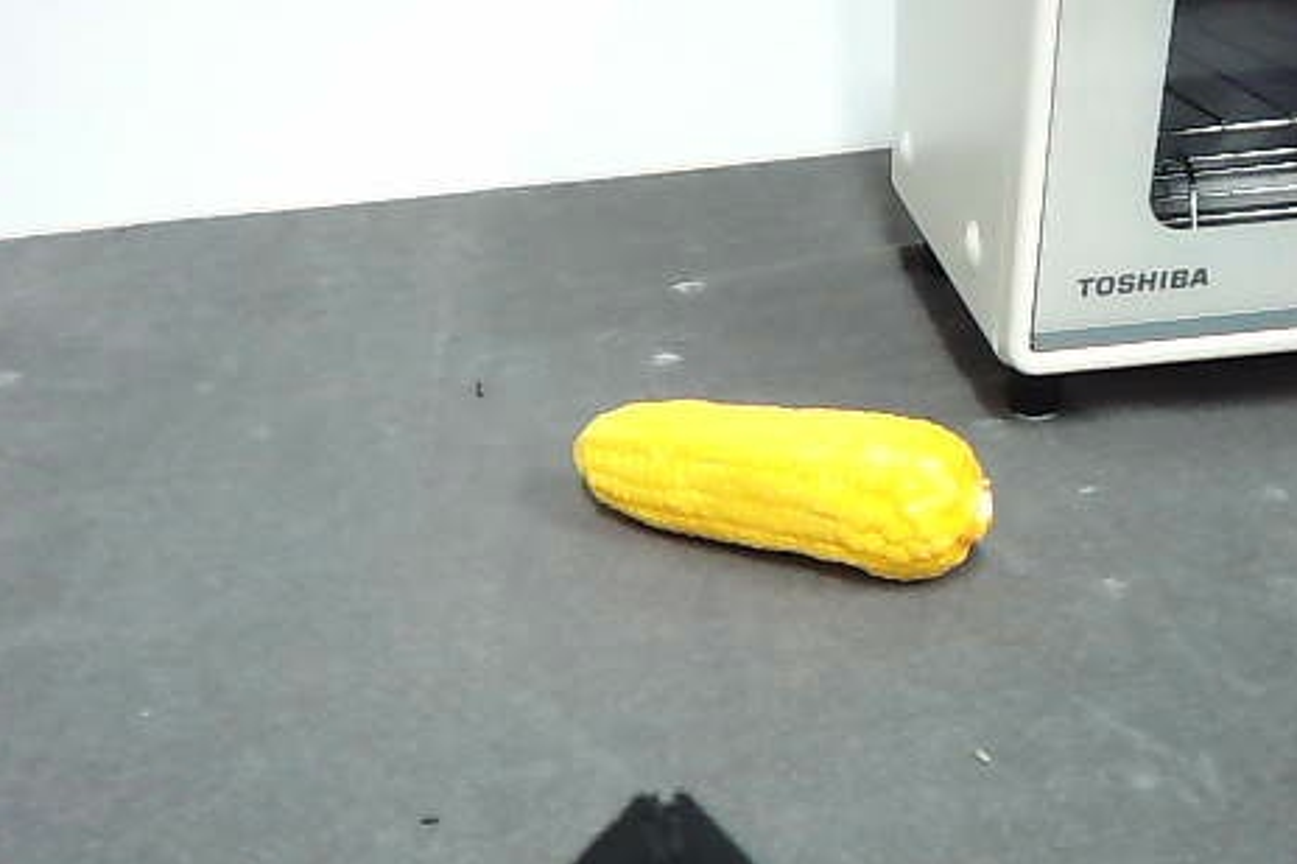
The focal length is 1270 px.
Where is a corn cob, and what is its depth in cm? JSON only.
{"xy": [784, 487], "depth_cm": 35.7}
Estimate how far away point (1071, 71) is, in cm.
36.2
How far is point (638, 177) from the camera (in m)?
0.717
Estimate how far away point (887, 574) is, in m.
0.359
